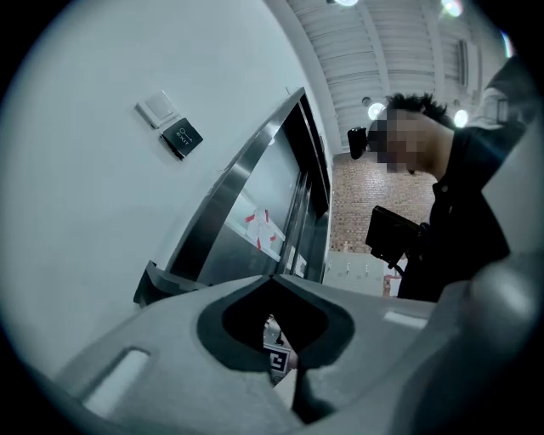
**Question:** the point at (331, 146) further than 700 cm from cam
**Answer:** No.

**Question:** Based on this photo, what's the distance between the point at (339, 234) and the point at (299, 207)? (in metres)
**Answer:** 1.741

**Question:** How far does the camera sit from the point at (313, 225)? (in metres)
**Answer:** 2.244

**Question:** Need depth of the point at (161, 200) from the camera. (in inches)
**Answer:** 9.8

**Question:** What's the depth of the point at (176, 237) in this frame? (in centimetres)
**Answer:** 27.6

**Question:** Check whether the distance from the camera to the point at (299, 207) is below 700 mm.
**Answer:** No.

